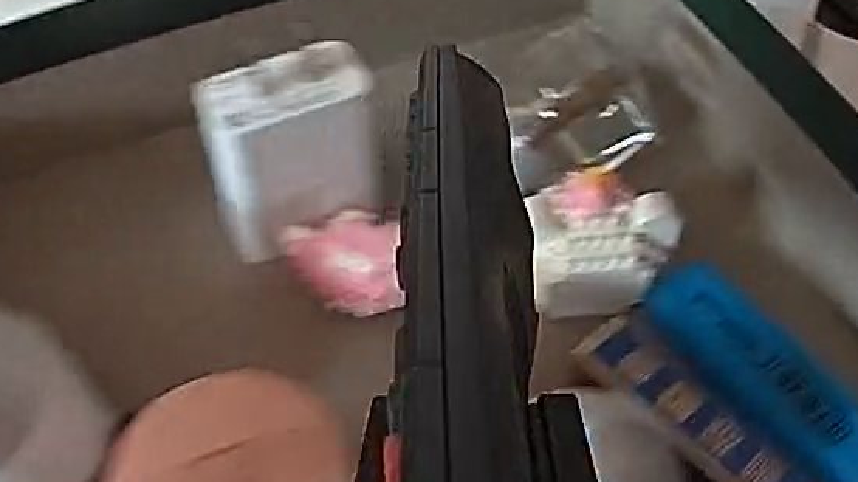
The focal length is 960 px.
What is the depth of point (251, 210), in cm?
24.1
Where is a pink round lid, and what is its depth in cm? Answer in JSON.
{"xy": [220, 461], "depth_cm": 16.3}
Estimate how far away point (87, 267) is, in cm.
25.5
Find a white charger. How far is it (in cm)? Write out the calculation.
Location: (279, 151)
Edges: (270, 58), (320, 223)
Size in the image = sqrt((320 - 270)**2 + (223 - 58)**2) = 172 px
Real size ~ 4.5 cm
Depth = focal length * real size / size in the image = 960 * 4.5 / 172 = 25.1 cm
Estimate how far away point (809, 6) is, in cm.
126.5
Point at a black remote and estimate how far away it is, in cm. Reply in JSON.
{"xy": [468, 399], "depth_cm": 9.0}
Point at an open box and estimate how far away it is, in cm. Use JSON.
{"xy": [857, 168], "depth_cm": 22.4}
